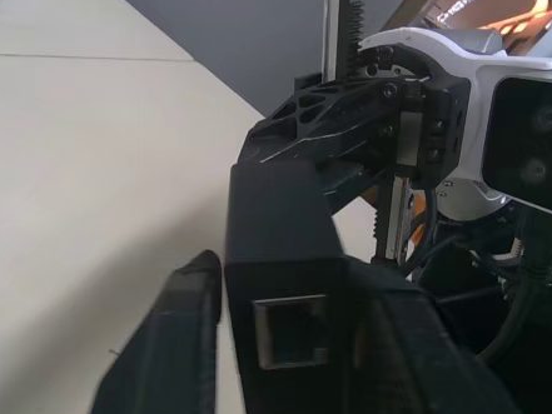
[request] Is the spot at pixel (386,75) more than 11 inches from where the picture was taken?
[reply] No
[request] Looking at this photo, what's the depth of the box near (289,379)? Use inches.
[reply] 3.3 inches
[request] How far does the spot at pixel (378,274) lie from the point of view of this shot? Use inches.
[reply] 3.3 inches
[request] Find which of the spot at pixel (488,84) and the spot at pixel (193,305) lies farther from the camera.
[reply] The spot at pixel (488,84)
[request] Calculate the distance from the box near (289,379) to the spot at pixel (378,274). Use inches.
[reply] 0.9 inches
